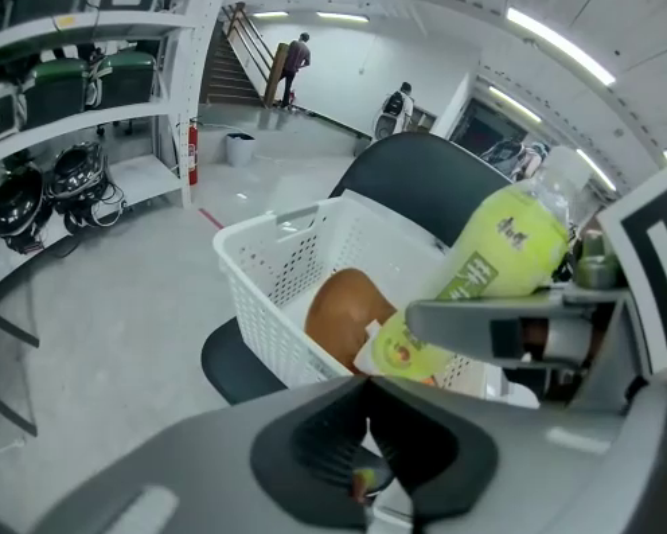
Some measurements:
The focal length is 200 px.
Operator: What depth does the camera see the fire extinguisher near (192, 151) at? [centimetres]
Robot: about 115.9cm
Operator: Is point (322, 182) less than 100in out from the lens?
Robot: yes
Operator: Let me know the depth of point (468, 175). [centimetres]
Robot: about 31.7cm
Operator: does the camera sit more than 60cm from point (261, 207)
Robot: yes
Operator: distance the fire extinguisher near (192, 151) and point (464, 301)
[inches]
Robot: about 66.1in
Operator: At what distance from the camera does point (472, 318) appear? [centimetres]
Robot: about 8.9cm
